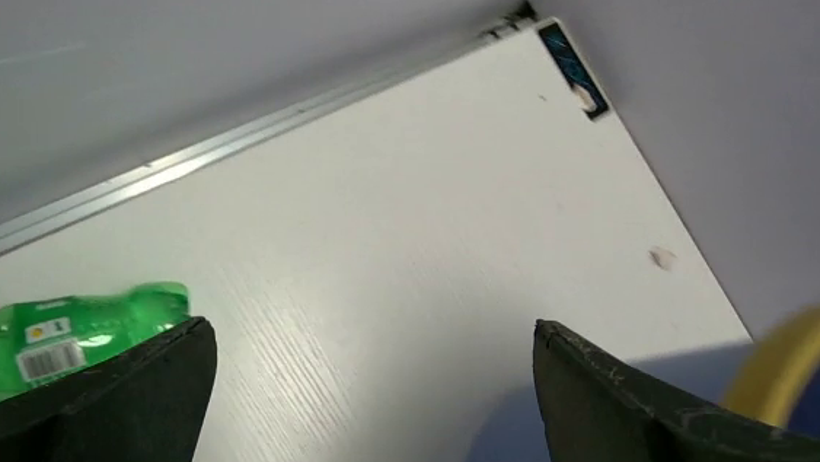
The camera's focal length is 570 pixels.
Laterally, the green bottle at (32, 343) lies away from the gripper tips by twenty centimetres left.
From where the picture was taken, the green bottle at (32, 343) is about thirty-two centimetres away.
